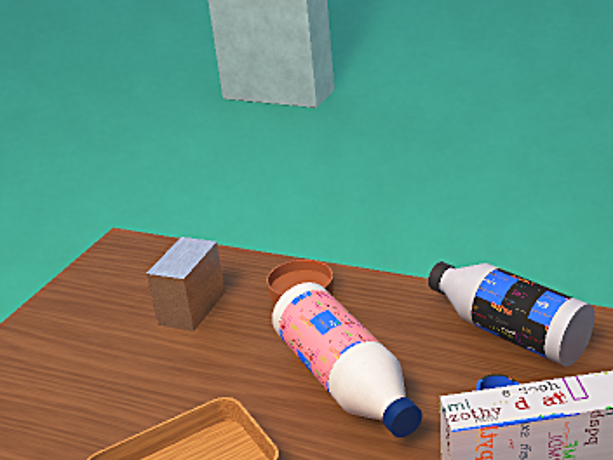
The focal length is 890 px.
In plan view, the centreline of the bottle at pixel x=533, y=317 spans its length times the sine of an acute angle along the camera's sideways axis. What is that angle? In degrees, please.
41°
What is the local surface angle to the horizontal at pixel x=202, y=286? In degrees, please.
90°
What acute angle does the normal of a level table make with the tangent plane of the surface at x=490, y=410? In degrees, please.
90°
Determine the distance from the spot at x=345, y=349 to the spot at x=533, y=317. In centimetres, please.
17.3 cm
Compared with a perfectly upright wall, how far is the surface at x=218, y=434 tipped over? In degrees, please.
89°
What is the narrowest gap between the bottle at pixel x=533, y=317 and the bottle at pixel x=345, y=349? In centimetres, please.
9.6 cm
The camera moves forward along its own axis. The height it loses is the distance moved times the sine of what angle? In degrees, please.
30°
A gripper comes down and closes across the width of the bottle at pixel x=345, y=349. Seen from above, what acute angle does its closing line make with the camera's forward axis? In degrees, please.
62°
